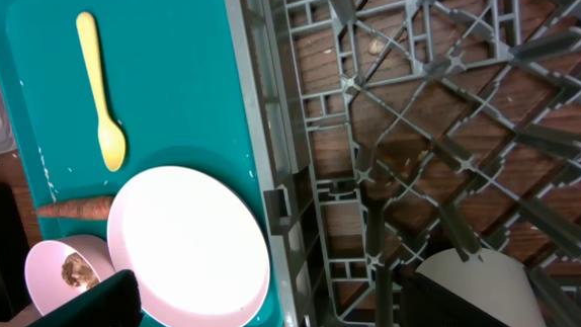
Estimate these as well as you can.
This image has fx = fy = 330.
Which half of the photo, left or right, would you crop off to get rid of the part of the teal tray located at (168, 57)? left
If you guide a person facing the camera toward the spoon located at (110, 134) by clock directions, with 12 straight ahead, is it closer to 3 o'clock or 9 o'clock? 3 o'clock
